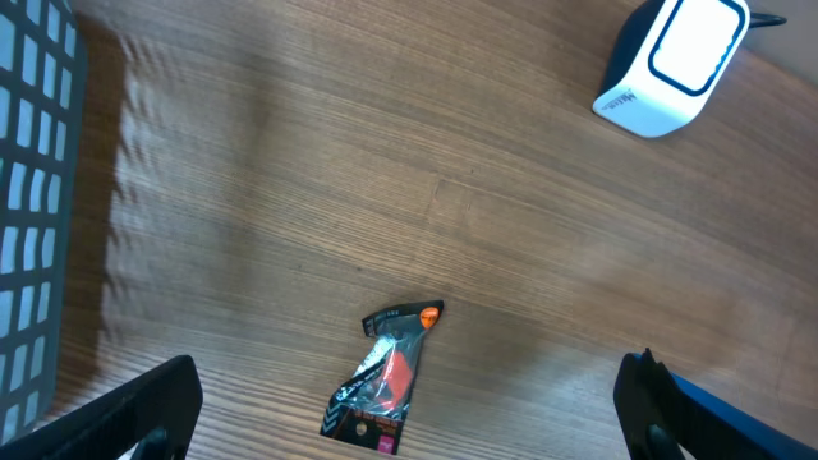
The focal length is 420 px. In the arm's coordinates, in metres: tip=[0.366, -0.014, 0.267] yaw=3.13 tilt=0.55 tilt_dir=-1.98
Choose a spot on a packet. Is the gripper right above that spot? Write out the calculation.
Packet: pixel (367, 408)
Going straight down, the gripper lands at: (334, 283)
Gap right in the picture ≈ 0.028 m
Gap up in the picture ≈ -0.106 m
Picture right, in the arm's axes = (cos(yaw), sin(yaw)) = (cos(3.13), sin(3.13)) = (-1.000, 0.012)
Picture up, in the arm's axes = (-sin(yaw), cos(yaw)) = (-0.012, -1.000)
Move = gap right · picture right + gap up · picture up = 0.028 · (-1.000, 0.012) + (-0.106) · (-0.012, -1.000) = (-0.027, 0.106) m
New position = tip + move = (0.366, -0.014) + (-0.027, 0.106) = (0.339, 0.092) m
Distance to move = √((-0.027)² + 0.106²) = 0.109 m
Lined up (within 0.02 m)? 0.109 ≥ 0.02, so no
